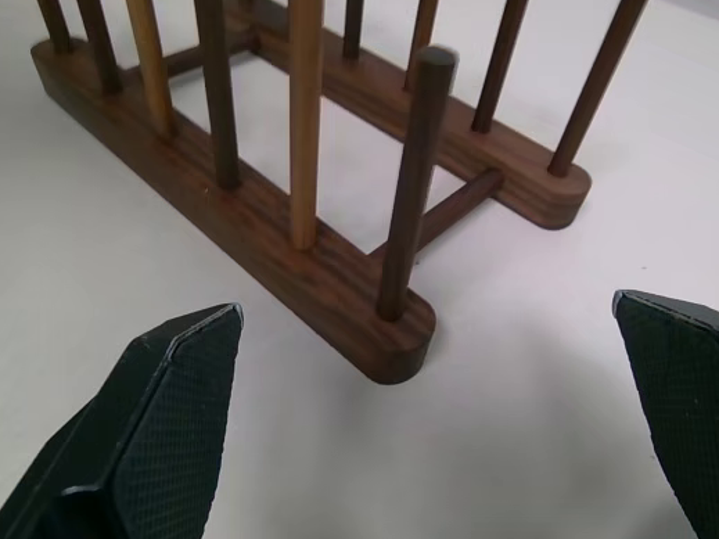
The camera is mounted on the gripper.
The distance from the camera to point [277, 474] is 13.1 centimetres.
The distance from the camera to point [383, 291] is 14.8 centimetres.
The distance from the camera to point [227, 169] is 18.3 centimetres.
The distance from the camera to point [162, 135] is 20.4 centimetres.
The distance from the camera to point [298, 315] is 16.7 centimetres.
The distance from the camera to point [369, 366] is 15.2 centimetres.
